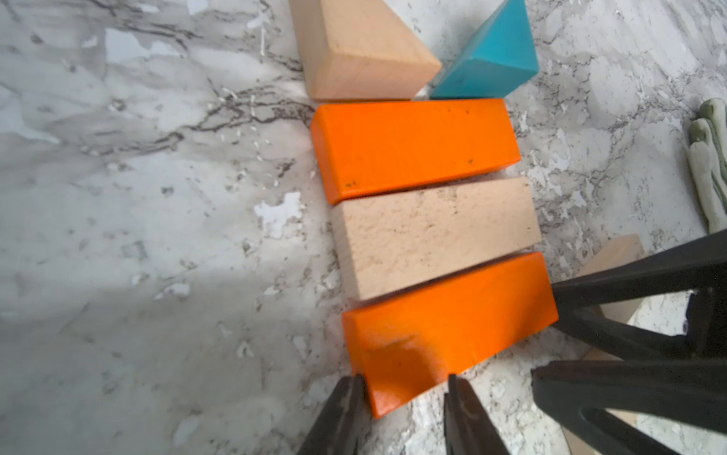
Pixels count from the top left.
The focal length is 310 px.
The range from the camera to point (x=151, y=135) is 9.5 cm.
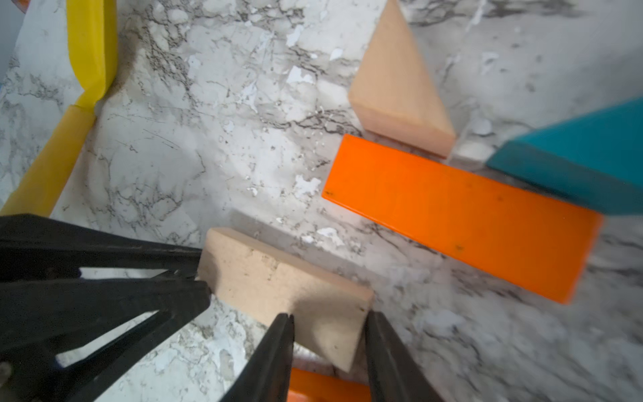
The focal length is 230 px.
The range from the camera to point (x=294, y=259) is 10.7 cm.
